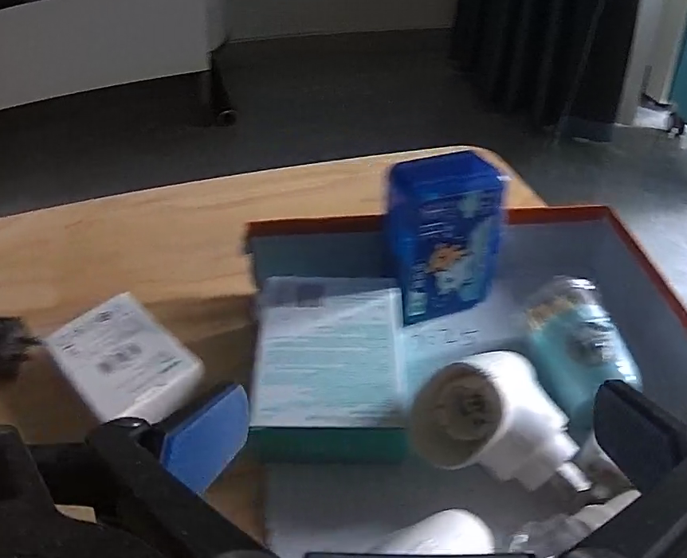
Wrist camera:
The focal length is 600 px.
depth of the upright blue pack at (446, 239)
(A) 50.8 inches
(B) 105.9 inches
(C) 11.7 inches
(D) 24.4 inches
C
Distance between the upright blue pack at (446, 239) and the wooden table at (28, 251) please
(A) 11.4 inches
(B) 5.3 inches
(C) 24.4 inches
A
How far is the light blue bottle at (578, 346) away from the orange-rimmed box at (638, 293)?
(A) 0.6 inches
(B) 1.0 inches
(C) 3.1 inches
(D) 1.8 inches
C
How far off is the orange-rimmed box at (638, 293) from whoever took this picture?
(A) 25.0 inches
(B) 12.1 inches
B
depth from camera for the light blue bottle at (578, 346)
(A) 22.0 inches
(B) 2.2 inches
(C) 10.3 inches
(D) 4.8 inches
C
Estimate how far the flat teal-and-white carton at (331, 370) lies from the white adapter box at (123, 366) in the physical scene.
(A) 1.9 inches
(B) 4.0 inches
B
